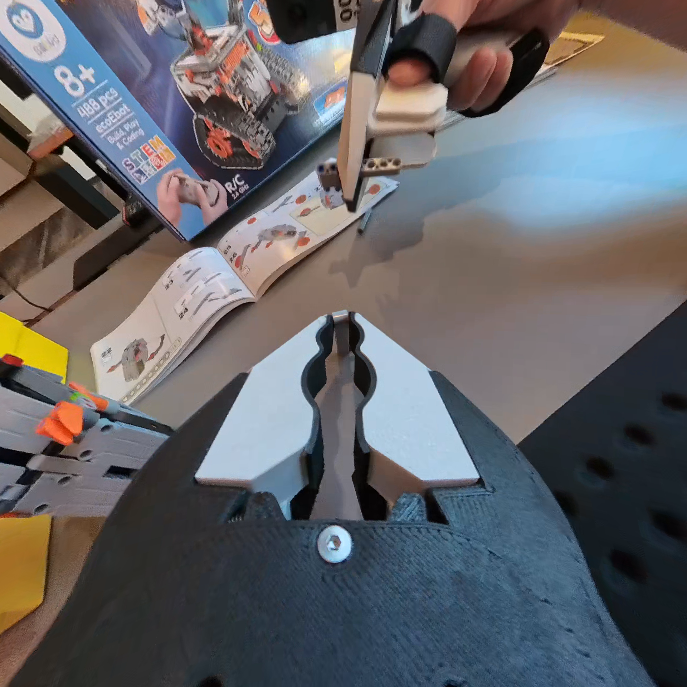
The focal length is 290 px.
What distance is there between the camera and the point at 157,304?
31.0 cm

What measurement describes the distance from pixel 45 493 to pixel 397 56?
1.018ft

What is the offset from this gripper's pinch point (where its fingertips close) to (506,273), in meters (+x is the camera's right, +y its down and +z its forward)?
(0.114, -0.035, 0.048)

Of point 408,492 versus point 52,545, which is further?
point 52,545

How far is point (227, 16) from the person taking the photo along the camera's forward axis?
0.940ft

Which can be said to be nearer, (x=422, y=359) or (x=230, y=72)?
(x=422, y=359)

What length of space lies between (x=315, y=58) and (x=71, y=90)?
24.3cm

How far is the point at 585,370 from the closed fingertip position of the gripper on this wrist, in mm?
134

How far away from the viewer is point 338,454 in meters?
0.18

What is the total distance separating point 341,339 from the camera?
21.2cm

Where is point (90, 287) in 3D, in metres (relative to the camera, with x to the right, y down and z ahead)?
(-0.368, -0.081, 0.419)

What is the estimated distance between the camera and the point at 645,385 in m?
0.13

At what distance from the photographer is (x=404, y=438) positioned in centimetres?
7.3

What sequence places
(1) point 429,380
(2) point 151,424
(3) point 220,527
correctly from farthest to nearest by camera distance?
(2) point 151,424, (1) point 429,380, (3) point 220,527

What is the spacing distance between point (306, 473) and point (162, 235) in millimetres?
476

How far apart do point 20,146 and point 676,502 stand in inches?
320.69

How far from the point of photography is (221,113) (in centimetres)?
31.0

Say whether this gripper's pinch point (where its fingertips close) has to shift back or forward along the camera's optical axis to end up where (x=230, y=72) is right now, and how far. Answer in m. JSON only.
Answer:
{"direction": "forward", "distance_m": 0.149}

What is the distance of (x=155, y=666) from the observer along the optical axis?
3.8 centimetres

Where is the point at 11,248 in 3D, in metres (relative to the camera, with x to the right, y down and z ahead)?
(-3.862, -1.107, 3.358)

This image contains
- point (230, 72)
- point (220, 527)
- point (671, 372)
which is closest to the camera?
point (220, 527)

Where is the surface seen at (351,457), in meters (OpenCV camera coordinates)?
(0.005, 0.069, 0.175)

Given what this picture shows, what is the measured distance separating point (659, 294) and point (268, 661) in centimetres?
23.4

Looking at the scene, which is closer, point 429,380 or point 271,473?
point 271,473

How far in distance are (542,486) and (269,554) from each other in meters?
0.06

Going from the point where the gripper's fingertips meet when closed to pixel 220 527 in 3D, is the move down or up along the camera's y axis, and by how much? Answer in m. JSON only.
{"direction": "down", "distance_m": 0.048}

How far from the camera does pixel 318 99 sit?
0.34 metres
